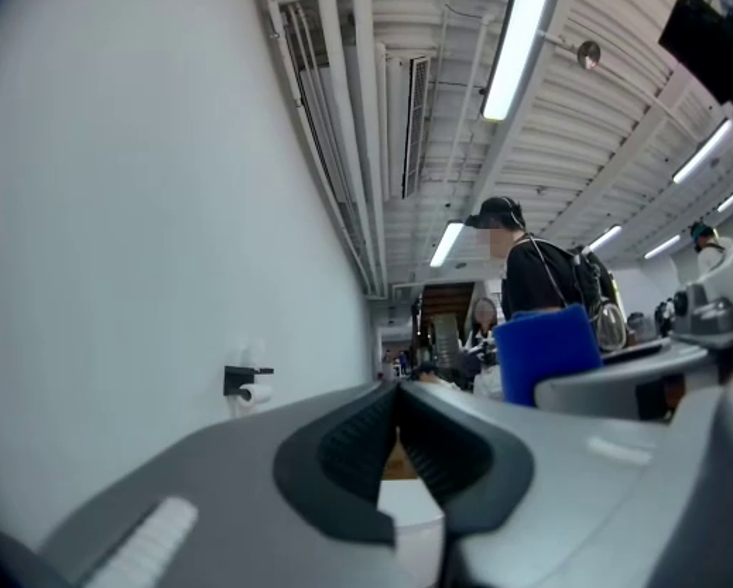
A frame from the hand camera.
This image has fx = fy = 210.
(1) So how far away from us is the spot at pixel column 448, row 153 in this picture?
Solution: About 168.7 centimetres.
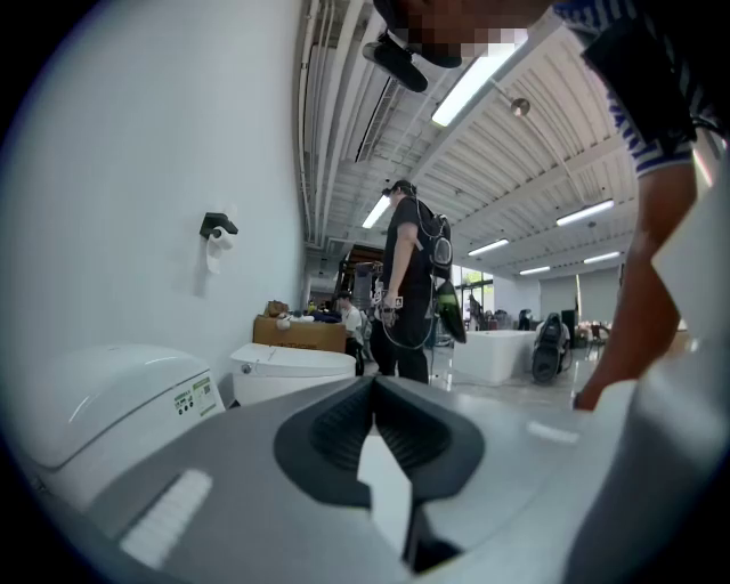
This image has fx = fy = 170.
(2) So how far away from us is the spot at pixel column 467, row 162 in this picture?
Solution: About 191.2 centimetres.
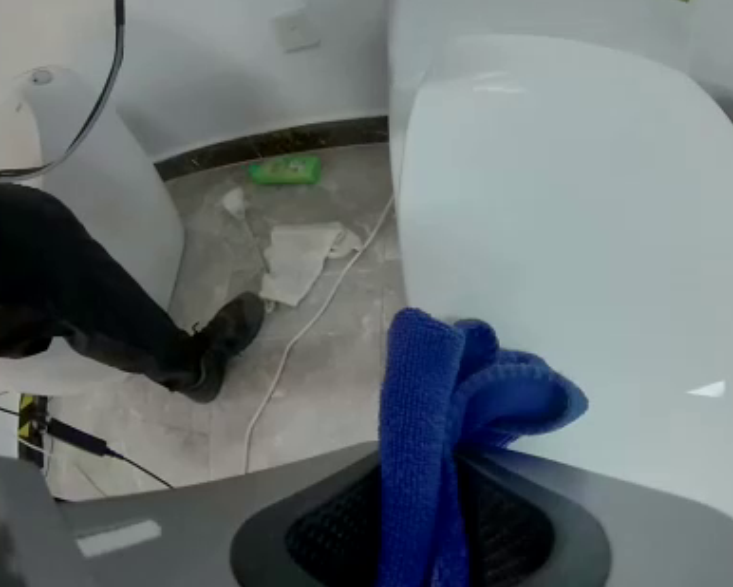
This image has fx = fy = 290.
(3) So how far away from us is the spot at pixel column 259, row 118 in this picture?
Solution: About 75.2 centimetres.
